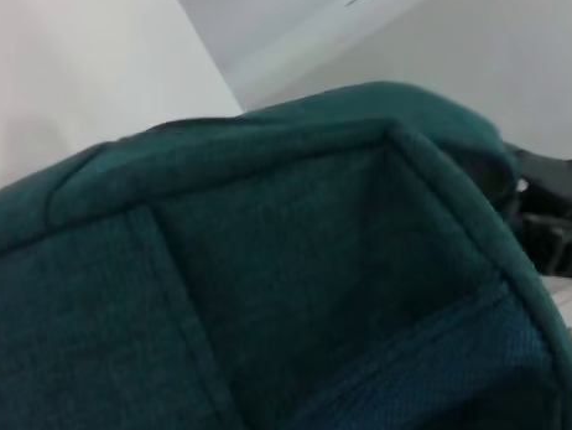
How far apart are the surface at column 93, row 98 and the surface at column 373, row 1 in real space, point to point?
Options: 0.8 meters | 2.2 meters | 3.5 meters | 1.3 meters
0.8 meters
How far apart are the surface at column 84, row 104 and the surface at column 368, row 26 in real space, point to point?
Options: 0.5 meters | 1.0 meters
1.0 meters
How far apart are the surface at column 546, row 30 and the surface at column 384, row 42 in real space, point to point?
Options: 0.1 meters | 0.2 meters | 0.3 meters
0.3 meters
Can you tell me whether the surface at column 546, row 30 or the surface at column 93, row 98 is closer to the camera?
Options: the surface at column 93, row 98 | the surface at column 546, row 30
the surface at column 93, row 98
